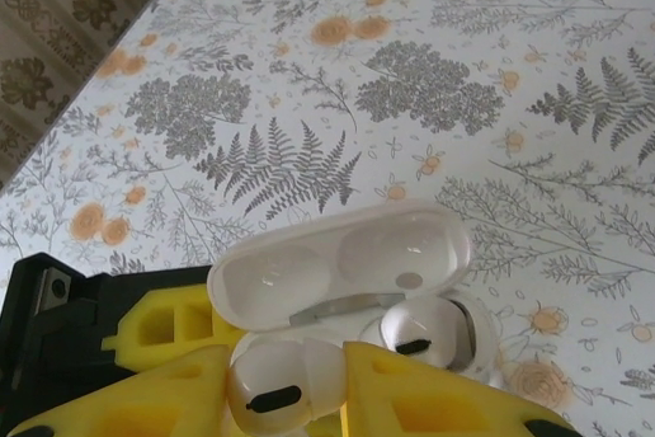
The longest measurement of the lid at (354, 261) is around 5.9 cm.
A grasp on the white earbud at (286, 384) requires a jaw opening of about 1.9 cm.
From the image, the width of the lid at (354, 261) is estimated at 2.2 cm.
